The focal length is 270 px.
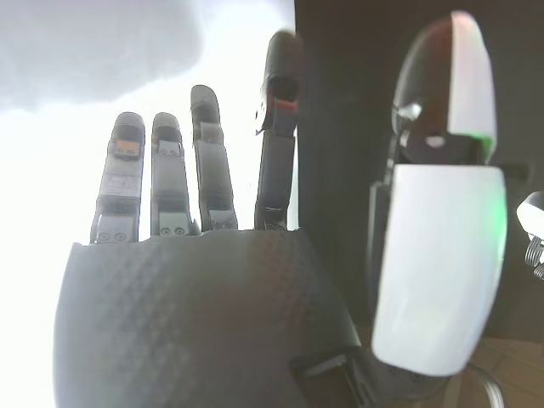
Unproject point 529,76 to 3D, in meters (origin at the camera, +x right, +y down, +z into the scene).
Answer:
(0.443, -0.248, 0.435)

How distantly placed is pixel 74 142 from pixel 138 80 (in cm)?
9.1

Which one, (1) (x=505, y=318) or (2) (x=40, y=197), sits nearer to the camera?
(2) (x=40, y=197)

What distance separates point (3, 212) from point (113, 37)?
0.615 feet

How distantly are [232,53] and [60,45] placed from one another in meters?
0.20

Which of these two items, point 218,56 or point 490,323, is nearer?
point 218,56

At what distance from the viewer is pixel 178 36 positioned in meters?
0.29

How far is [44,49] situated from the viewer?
210mm

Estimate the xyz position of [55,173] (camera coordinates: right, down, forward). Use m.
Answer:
(-0.204, -0.042, 0.245)

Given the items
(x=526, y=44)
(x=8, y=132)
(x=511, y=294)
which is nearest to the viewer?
(x=8, y=132)

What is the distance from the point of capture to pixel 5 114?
204mm

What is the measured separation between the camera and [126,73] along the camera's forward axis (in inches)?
10.45

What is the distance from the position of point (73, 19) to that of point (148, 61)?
0.07 m

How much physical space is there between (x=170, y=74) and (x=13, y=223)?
0.22m

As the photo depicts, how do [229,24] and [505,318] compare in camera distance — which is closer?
[229,24]

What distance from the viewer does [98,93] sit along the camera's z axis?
252mm

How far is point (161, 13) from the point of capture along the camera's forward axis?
270 mm

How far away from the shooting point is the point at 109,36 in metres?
0.24

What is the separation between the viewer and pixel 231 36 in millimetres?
342

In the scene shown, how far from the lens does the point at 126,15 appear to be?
0.25m

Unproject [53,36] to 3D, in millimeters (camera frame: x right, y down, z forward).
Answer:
(-185, -153, 212)

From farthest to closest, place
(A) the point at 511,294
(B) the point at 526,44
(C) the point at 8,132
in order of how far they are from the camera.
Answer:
(A) the point at 511,294
(B) the point at 526,44
(C) the point at 8,132

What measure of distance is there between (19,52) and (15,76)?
0.02 meters
